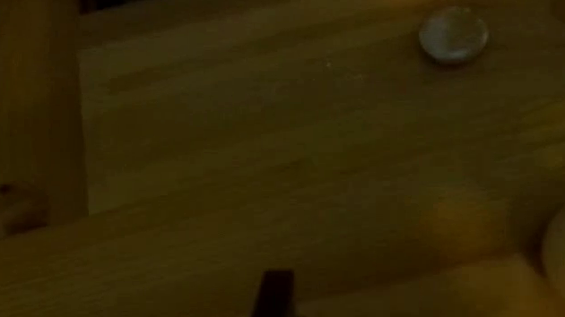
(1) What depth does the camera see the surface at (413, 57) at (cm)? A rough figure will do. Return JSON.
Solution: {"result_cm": 44}
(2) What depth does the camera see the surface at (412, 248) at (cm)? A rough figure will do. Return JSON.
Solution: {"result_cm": 24}
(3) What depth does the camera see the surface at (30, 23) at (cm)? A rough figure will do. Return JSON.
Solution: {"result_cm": 53}
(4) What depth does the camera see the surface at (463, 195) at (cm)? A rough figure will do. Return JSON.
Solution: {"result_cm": 24}
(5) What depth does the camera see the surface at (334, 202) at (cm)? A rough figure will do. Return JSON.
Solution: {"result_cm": 26}
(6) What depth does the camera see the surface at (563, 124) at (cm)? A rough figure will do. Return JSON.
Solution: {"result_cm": 25}
